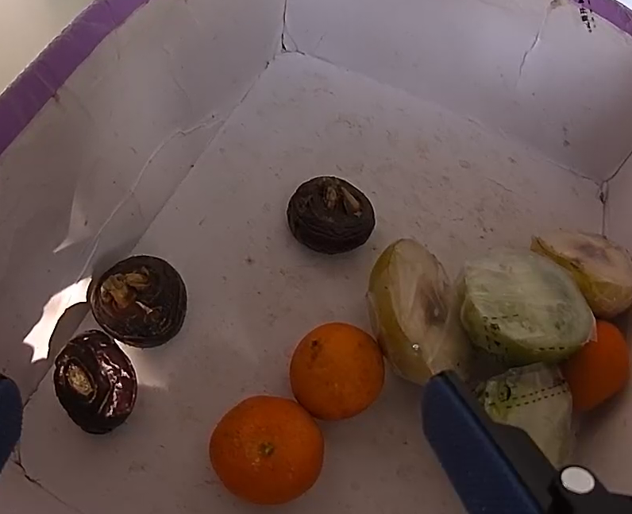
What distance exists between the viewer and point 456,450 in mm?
97

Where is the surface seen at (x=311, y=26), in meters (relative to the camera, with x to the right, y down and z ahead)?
(0.002, -0.144, 0.284)

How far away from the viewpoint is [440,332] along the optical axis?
18.9 cm

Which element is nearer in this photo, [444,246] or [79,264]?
[79,264]

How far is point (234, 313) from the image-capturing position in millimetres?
214

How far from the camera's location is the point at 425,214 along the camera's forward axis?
257 millimetres

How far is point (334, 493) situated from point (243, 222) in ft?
0.436

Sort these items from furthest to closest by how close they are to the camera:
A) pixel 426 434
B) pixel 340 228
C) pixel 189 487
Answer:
1. pixel 340 228
2. pixel 189 487
3. pixel 426 434

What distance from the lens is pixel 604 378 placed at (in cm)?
18.7

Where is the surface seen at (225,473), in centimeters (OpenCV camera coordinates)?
(-2.9, 7.6, 15.8)

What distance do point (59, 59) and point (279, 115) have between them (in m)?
0.159

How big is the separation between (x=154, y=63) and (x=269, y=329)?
0.124 meters

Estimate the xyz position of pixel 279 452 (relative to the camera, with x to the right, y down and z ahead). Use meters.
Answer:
(-0.011, 0.067, 0.158)

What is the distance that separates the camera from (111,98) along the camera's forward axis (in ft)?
0.535

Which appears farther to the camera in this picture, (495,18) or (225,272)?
(495,18)

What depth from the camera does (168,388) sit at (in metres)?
0.193

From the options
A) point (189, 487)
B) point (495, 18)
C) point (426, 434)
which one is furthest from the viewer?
point (495, 18)

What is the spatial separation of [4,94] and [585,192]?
31.6 centimetres

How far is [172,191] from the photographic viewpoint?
238mm

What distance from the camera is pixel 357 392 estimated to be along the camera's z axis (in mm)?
174

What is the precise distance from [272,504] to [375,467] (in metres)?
0.045

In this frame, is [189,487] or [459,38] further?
[459,38]

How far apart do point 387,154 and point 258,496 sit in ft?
0.630
